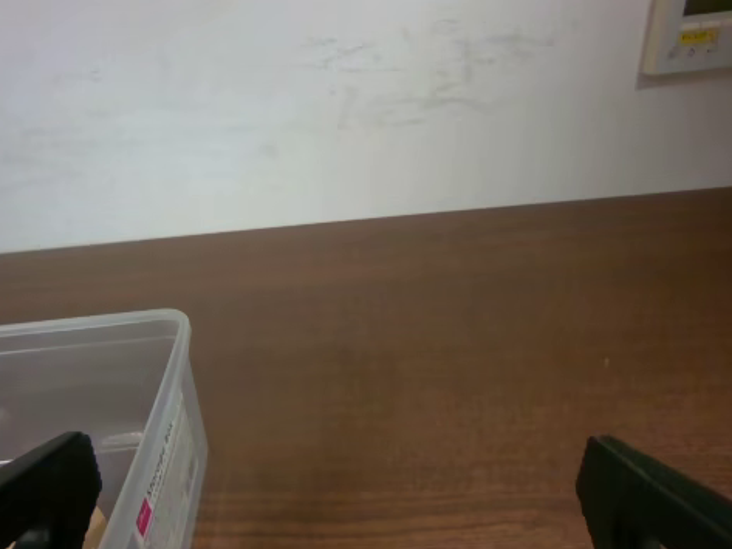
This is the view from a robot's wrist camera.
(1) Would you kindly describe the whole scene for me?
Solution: A clear plastic container stands at the left of a mostly empty brown surface, with a scuffed pale wall behind it. Part of a white device with a dark screen shows at the top right. Dark gripper fingers come into view at the lower left and lower right.
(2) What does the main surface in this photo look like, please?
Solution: It is a dark brown surface with a wood-like look.
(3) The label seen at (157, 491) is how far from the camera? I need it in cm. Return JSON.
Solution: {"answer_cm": 20.1}
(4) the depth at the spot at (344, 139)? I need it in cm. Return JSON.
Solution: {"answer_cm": 58.4}
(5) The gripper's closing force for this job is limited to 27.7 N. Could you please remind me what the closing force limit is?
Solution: It is 27.7 N.
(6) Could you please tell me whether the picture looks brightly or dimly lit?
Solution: The picture looks fairly dim, with the lower part noticeably darker than the upper part.
